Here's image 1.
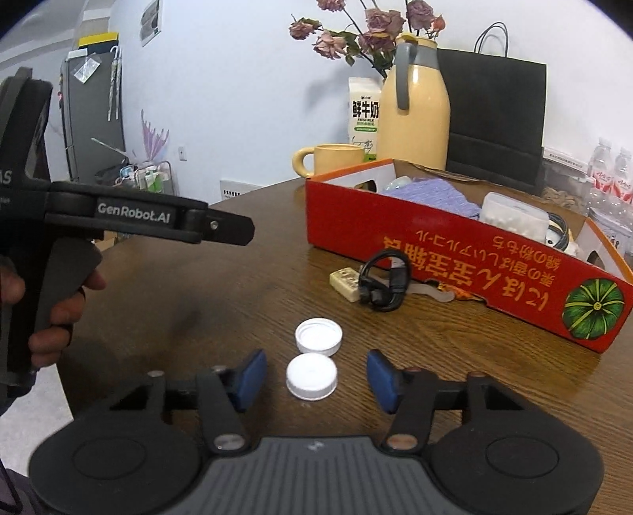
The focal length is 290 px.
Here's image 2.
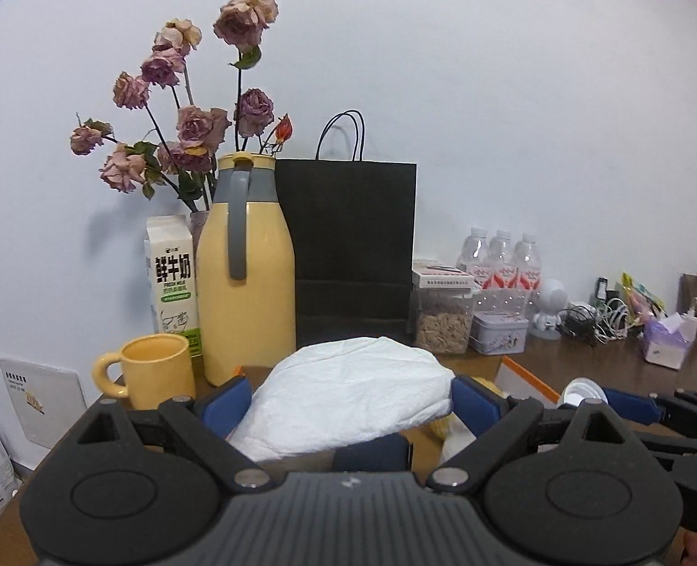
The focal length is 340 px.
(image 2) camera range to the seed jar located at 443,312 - 57.1 centimeters
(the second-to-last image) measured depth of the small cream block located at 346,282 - 23.6 centimeters
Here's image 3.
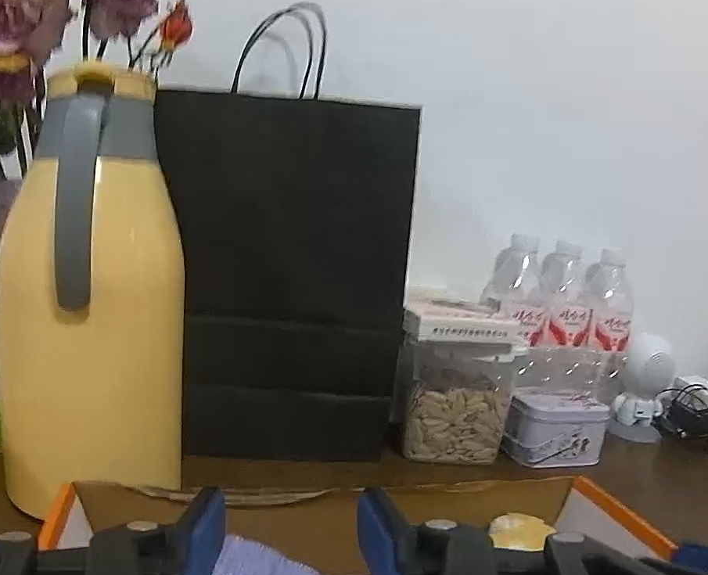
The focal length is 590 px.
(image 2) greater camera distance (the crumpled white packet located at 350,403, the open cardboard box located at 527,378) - the open cardboard box
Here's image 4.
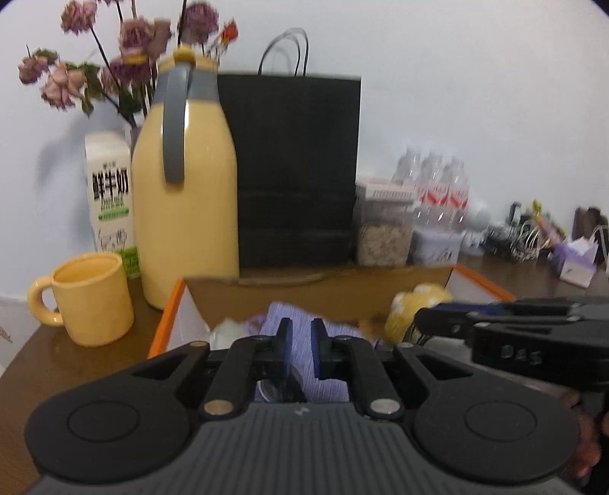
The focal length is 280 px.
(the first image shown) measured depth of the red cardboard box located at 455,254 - 21.9 centimeters
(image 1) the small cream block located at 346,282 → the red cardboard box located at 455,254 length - 9.3 centimeters
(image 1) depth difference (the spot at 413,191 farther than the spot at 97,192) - 23.7 centimeters
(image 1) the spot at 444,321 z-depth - 21.3 centimeters
